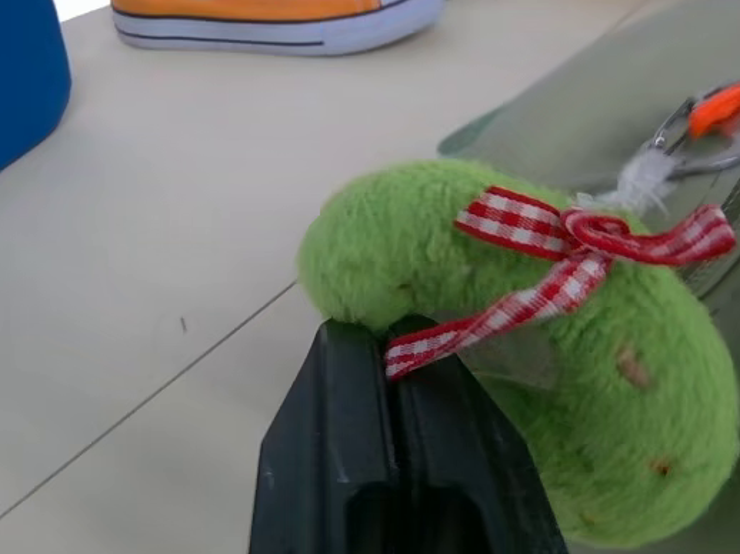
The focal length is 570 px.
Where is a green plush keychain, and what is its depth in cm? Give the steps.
Position in the image: (613, 383)
Edges: (332, 317), (737, 391)
Size in the image = √((737 − 332)² + (391 − 317)²) = 412 px
Physical size ≈ 5.7 cm
Depth = focal length × physical size / size in the image = 570 × 5.7 / 412 = 7.9 cm
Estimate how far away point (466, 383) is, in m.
0.07
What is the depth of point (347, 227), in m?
0.09
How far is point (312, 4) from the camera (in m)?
0.44
